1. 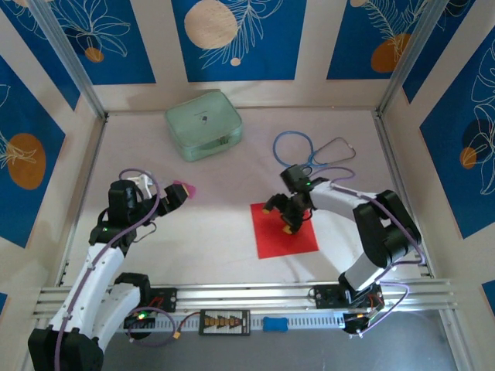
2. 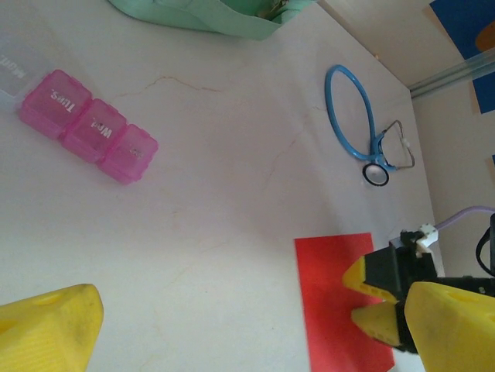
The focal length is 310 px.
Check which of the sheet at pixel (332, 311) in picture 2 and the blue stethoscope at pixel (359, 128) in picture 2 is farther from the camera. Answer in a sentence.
The blue stethoscope is deeper.
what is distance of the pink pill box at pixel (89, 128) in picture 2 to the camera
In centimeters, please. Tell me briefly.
Close to 20.8 cm.
